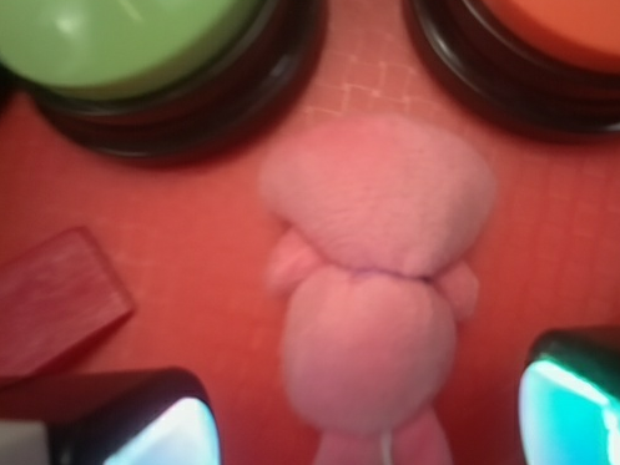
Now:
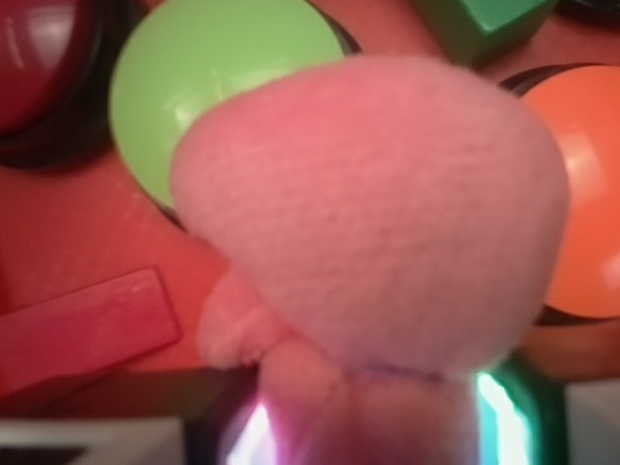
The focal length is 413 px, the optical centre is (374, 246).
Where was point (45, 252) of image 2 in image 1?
out of view
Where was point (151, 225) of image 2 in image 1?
[65, 172]
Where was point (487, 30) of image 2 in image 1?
out of view
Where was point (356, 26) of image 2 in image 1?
out of view
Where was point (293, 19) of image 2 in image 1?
out of view
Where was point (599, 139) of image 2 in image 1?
out of view
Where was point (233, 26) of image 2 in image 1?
out of view
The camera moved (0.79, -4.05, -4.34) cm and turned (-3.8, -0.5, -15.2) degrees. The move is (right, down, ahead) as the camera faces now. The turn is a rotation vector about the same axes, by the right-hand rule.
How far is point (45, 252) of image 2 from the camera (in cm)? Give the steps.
Same point in image 1: out of view, so can't triangulate
Depth by eye ≈ 14.9 cm
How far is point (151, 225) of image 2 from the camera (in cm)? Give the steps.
Same point in image 1: (65, 172)
Lens distortion: too large to triangulate
Depth by eye ≈ 14.9 cm
